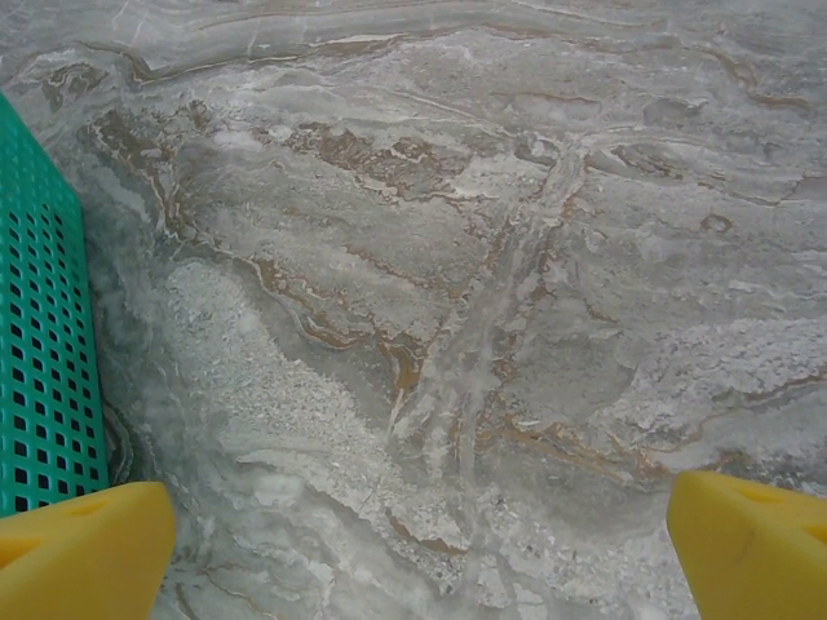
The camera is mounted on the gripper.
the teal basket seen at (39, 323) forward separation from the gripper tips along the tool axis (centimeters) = 13.9
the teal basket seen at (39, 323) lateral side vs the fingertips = left
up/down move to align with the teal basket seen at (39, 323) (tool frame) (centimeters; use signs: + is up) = -3.3
